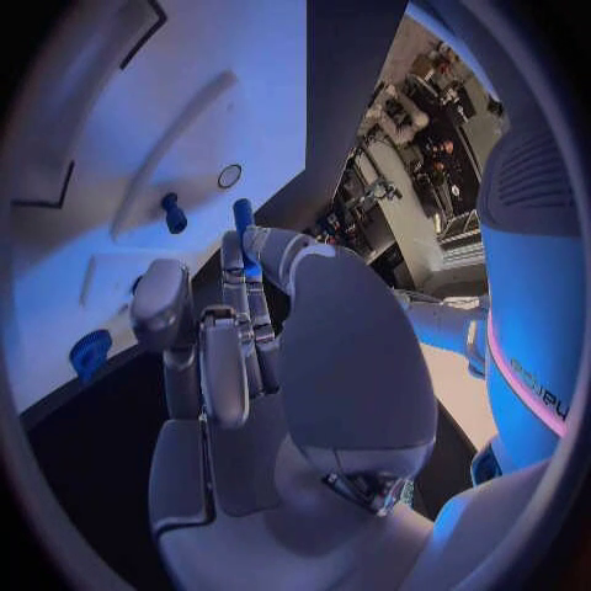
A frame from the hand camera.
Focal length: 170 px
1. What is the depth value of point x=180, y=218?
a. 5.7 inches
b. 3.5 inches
b
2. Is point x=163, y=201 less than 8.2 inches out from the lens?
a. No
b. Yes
b
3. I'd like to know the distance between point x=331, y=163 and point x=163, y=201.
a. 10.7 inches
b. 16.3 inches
a
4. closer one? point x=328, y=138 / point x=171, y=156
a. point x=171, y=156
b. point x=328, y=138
a
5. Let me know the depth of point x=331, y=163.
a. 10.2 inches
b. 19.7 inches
a
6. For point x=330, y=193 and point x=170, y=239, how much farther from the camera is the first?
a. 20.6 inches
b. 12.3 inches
b
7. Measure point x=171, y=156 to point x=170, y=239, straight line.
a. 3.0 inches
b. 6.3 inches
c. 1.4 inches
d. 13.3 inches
a
